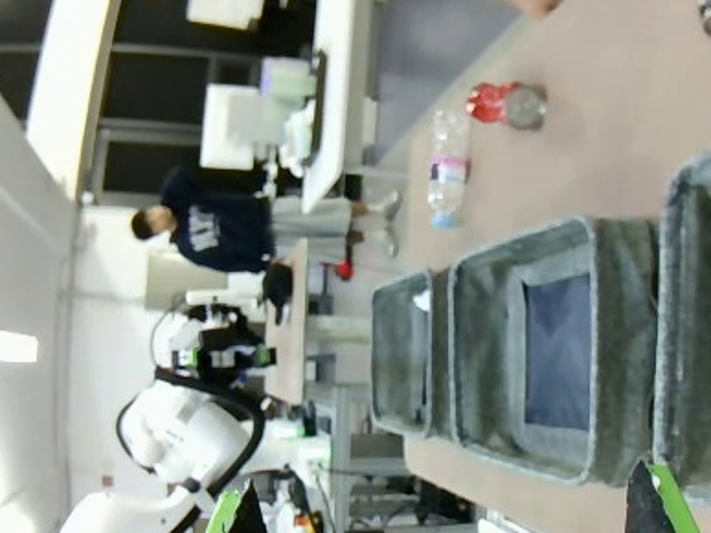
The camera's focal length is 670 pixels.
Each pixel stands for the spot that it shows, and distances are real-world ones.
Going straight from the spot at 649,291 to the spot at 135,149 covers 6.11 m.
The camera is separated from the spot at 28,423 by 4.34 m.
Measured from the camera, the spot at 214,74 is 5.68 m away.
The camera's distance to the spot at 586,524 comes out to 0.59 m.
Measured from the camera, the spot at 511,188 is 0.82 m away.
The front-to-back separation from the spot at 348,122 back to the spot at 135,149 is 4.13 m.
